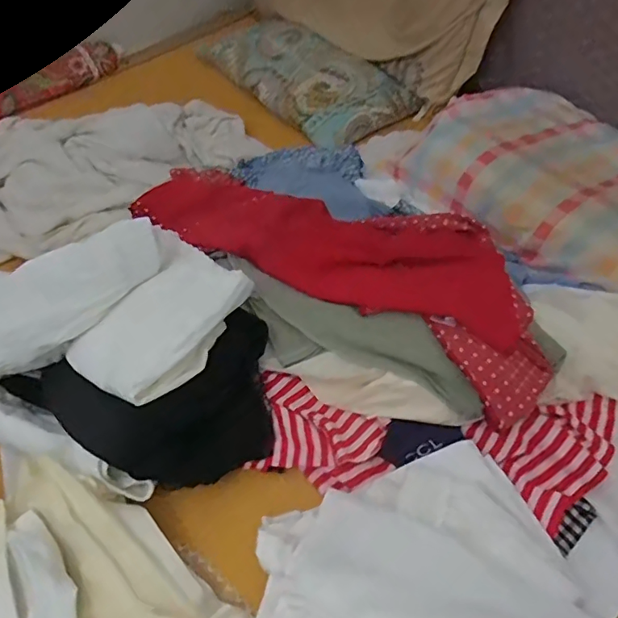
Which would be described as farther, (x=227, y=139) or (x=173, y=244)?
(x=227, y=139)

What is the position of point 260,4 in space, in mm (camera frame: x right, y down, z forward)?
(-108, -686, 1163)

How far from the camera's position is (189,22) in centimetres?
122.7

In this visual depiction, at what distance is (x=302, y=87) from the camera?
1.013 metres

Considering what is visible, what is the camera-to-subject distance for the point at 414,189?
856 millimetres

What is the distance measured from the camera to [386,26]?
39.79 inches

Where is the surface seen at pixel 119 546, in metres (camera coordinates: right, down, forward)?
(-0.188, 0.236, 0.513)

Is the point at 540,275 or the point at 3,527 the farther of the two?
the point at 540,275

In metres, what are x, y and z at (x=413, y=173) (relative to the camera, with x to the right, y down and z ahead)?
(0.175, -0.228, 0.864)

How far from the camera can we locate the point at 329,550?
48.9cm

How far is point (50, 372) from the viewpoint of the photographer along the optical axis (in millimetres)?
612

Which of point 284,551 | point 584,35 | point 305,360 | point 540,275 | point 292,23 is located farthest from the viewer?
point 292,23

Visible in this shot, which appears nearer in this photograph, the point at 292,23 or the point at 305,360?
the point at 305,360

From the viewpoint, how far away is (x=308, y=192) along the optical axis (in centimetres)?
80.7

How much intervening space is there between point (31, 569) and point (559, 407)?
57.8cm

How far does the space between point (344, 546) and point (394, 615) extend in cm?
7.4

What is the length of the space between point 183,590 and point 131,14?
124.3 centimetres

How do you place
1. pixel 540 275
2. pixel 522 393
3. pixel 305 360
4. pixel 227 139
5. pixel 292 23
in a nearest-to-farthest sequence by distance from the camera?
pixel 522 393, pixel 305 360, pixel 540 275, pixel 227 139, pixel 292 23

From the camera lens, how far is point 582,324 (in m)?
0.631

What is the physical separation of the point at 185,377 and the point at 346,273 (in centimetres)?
23.5

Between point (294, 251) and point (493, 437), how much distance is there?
32.4cm

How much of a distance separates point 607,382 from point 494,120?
1.489 ft

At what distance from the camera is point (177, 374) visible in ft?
1.791
